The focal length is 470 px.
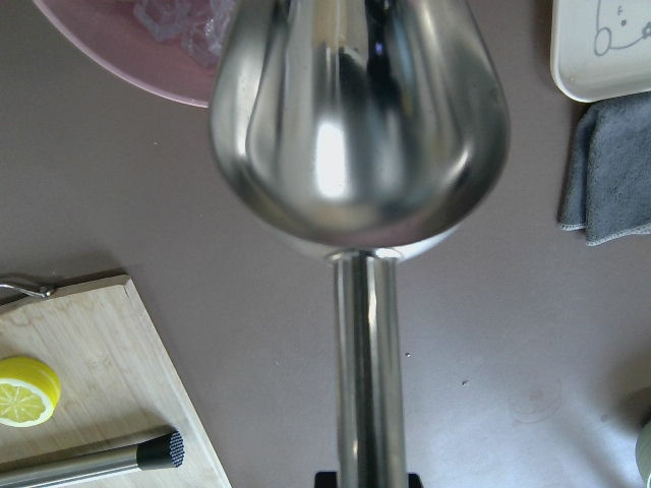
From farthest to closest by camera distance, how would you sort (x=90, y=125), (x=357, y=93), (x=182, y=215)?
(x=182, y=215) > (x=90, y=125) > (x=357, y=93)

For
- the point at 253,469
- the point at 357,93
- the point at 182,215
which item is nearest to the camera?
the point at 357,93

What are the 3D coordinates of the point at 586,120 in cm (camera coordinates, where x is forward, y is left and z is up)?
(35.0, -19.3, 9.1)

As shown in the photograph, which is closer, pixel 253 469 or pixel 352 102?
pixel 352 102

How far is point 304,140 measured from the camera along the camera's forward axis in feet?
0.38

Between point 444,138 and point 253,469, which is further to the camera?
point 253,469

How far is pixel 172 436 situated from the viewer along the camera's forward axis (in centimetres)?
44.0

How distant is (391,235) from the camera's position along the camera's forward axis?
0.12 m

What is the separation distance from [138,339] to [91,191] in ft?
0.43

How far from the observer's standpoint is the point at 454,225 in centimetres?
12.6

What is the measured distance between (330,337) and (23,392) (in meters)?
0.26

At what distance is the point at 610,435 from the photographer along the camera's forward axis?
0.55 meters

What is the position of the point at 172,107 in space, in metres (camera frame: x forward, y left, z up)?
(0.327, 0.107, 0.094)

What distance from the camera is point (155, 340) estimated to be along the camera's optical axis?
1.337 ft

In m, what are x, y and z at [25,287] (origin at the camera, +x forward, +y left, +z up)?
(0.374, 0.239, -0.036)

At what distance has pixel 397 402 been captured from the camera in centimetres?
10.7

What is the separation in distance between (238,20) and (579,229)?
0.37m

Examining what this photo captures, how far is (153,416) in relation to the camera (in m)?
0.44

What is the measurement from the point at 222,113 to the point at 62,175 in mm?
269

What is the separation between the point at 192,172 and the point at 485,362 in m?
0.34

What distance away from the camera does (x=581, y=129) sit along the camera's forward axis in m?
0.36

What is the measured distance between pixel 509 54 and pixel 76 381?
43.9 cm

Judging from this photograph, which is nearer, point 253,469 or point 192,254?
point 192,254
